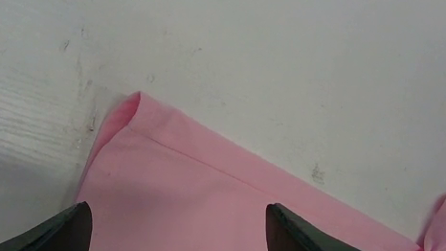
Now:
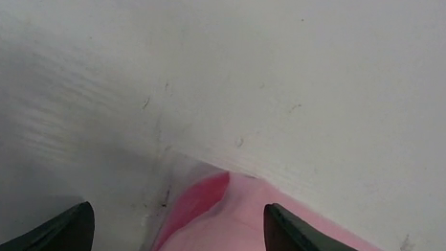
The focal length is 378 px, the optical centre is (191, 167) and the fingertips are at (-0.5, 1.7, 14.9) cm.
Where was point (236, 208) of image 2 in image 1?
[154, 129]
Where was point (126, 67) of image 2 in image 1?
[46, 16]
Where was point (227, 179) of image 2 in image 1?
[139, 98]
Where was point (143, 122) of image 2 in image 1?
[65, 61]
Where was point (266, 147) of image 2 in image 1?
[175, 82]
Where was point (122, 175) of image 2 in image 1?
[52, 105]
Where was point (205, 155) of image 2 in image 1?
[122, 88]
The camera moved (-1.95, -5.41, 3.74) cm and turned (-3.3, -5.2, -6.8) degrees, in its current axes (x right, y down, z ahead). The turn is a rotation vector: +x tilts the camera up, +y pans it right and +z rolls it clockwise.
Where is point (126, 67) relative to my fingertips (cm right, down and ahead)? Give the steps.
Match in image 1: (46, 16)
Lens distortion: small
With the camera's turn undone = (46, 16) rotated by (3.3, 5.2, 6.8) degrees = (101, -19)
Shift in y = -19 - 67 = -86 px
Pixels from centre = -19 - 167 = -186 px
Depth = (focal length * move down - pixels from centre * move ahead) / shift = (378 * (-5.41) - (-186) * 3.74) / (-86) = (-2044.98 - (-695.64)) / (-86) = -1349.34 / (-86) = 15.7 cm
Right of the camera = (x - centre x) * depth / focal length = (126 - 191) * 15.7 / 378 = -2.7 cm
Down from the camera = (y - centre y) * depth / focal length = (67 - 167) * 15.7 / 378 = -4.2 cm
Offset = (right, down, depth) - fingertips = (-2.7, -4.2, 15.7) - (-0.5, 1.7, 14.9) = (-2.2, -5.9, 0.8) cm
Would the fingertips close on that exact spot? no
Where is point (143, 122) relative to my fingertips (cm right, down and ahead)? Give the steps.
Match in image 1: (65, 61)
Lens distortion: small
With the camera's turn undone = (65, 61) rotated by (3.3, 5.2, 6.8) degrees = (115, 28)
Shift in y = 28 - 122 = -94 px
Pixels from centre = 28 - 167 = -139 px
Depth = (focal length * move down - pixels from centre * move ahead) / shift = (378 * (-5.41) - (-139) * 3.74) / (-94) = (-2044.98 - (-519.86)) / (-94) = -1525.12 / (-94) = 16.2 cm
Right of the camera = (x - centre x) * depth / focal length = (143 - 191) * 16.2 / 378 = -2.1 cm
Down from the camera = (y - centre y) * depth / focal length = (122 - 167) * 16.2 / 378 = -1.9 cm
Offset = (right, down, depth) - fingertips = (-2.1, -1.9, 16.2) - (-0.5, 1.7, 14.9) = (-1.6, -3.6, 1.3) cm
Would the fingertips close on that exact spot? no
